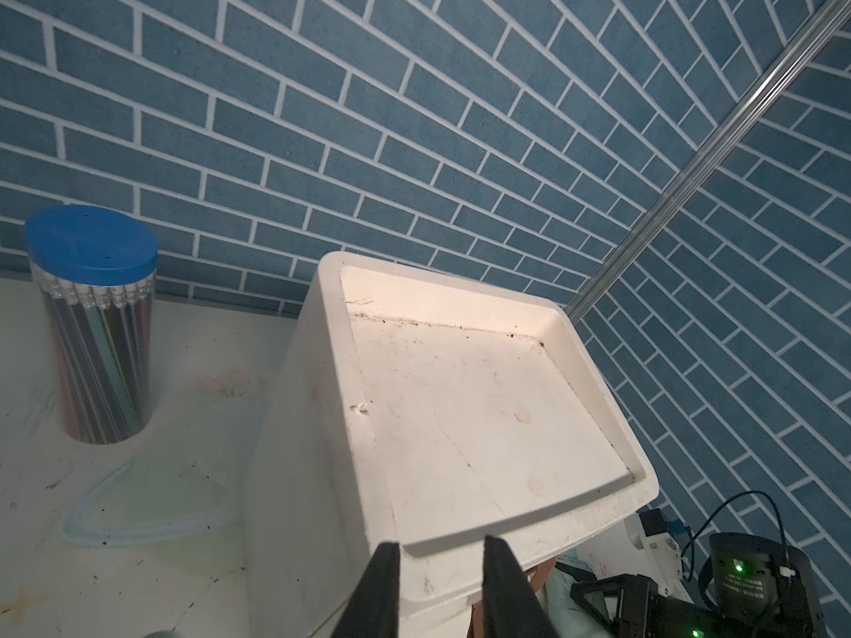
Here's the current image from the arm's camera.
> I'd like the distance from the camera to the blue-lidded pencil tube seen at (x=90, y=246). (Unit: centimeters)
24.5
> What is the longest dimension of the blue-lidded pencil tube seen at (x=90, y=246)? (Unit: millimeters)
206
